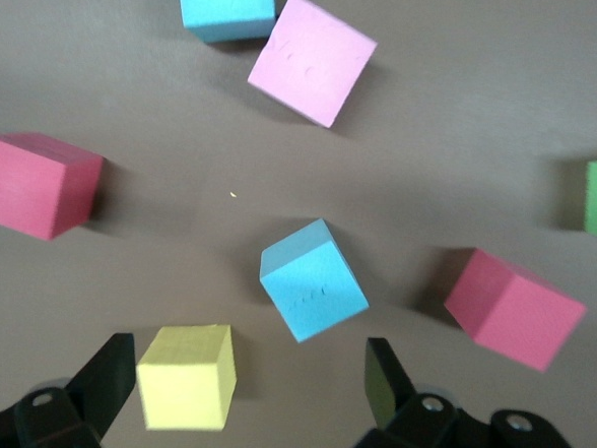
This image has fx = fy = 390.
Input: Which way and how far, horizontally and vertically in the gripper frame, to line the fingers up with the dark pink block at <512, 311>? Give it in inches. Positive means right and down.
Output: 7.2, 0.9
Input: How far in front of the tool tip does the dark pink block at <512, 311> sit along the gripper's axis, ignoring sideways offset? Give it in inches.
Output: 4.8
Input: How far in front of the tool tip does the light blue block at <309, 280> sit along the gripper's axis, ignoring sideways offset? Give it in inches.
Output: 4.7
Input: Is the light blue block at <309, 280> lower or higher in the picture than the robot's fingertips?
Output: higher
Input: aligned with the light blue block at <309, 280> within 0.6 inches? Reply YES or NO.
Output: NO
